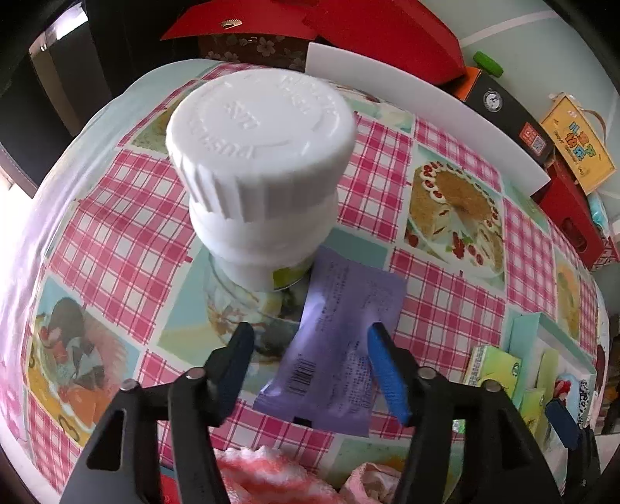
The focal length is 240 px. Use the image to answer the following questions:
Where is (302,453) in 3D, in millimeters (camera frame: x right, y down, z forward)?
(-4, 105, 103)

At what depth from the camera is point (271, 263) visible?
3.12 inches

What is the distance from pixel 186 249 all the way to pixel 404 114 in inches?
9.50

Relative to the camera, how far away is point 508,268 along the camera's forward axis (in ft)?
0.533

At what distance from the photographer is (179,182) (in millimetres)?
145

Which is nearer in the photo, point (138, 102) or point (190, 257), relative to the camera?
point (190, 257)

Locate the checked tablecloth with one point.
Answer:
(446, 306)

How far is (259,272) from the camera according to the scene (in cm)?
8.8

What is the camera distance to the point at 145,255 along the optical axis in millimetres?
125

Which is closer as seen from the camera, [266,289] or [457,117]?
[266,289]

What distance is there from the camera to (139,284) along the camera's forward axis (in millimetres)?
120

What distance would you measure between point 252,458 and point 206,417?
62 mm

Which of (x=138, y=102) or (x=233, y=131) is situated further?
(x=138, y=102)

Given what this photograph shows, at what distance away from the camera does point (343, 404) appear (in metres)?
0.105

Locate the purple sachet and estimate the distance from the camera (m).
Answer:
(340, 344), 0.113 m

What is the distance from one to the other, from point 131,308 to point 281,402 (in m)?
0.105

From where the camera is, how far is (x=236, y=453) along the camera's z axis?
0.095 metres

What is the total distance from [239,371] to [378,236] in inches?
4.59

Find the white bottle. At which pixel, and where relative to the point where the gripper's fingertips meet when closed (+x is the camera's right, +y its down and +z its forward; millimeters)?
(260, 162), offset (-9, -55, -88)

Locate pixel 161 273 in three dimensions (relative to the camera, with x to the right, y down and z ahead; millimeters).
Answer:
(-90, 4, 125)
